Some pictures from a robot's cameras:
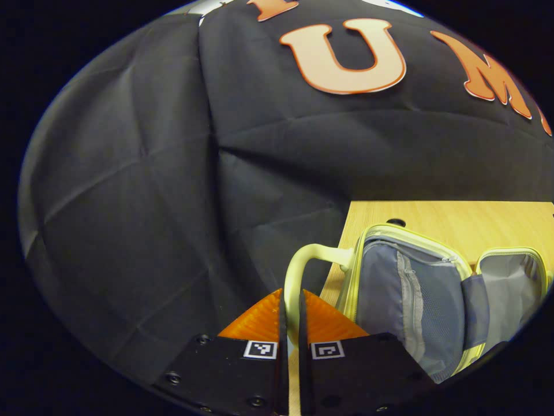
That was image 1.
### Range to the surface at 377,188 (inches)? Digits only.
21.3

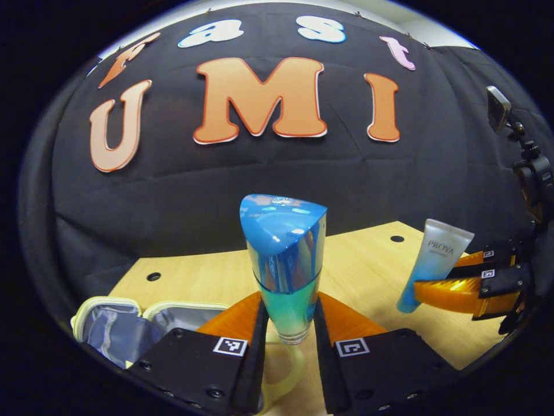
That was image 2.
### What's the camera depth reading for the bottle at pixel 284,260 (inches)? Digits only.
2.7

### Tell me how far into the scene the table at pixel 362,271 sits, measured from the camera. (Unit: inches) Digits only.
17.1

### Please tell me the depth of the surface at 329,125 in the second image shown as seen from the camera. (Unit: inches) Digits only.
19.7

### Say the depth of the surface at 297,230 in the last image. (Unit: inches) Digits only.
2.7

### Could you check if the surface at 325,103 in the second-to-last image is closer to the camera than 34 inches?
yes

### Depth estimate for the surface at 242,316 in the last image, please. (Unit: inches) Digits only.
3.8

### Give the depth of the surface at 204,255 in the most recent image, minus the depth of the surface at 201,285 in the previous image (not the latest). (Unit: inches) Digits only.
4.8

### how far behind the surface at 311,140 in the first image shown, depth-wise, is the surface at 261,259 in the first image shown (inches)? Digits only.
9.3

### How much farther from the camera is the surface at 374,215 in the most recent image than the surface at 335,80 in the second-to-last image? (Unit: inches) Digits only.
13.0

